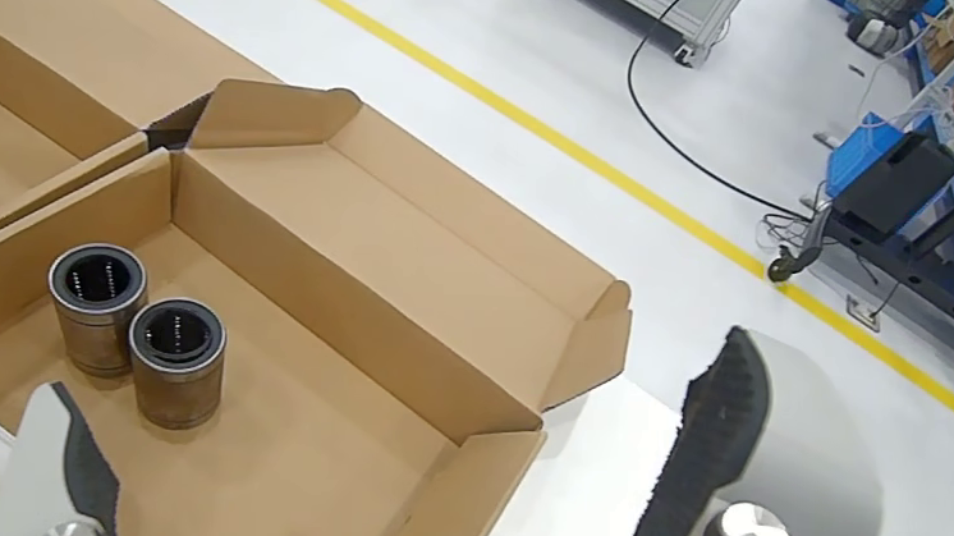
For someone standing in front of the camera and facing it, is the bearings to their left or right?
right
Sorting the image centre and the bearings by x descending, which comes first, the centre or the object?
the centre
